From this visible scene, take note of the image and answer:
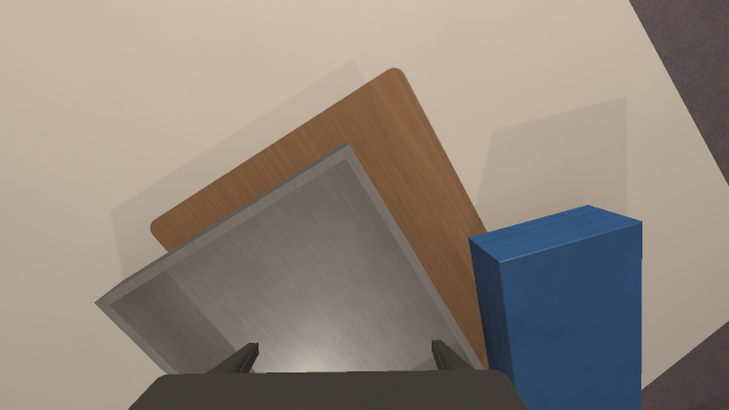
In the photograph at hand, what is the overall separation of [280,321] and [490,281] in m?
0.172

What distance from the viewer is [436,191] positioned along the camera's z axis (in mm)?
253

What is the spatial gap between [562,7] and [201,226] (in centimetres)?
31.3

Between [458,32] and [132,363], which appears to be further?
[132,363]

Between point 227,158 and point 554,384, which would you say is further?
point 554,384

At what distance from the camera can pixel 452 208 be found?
0.849 ft

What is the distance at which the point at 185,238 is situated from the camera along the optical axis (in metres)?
0.238

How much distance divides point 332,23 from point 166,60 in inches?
4.44

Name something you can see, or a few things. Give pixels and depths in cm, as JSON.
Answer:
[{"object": "tray", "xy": [293, 285], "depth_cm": 25.5}, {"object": "box", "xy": [564, 308], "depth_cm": 23.5}]

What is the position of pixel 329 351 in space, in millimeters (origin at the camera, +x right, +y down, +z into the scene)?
(-30, 128, 274)

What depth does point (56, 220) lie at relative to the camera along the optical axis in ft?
0.737

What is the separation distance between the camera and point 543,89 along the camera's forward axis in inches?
9.61

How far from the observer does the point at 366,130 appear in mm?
235

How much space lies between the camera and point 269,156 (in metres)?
0.231

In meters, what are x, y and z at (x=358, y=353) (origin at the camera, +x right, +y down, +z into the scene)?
(-0.006, 0.131, 0.278)

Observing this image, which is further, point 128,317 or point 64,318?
point 64,318

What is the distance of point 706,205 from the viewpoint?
0.948 feet

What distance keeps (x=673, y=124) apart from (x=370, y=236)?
0.892 feet
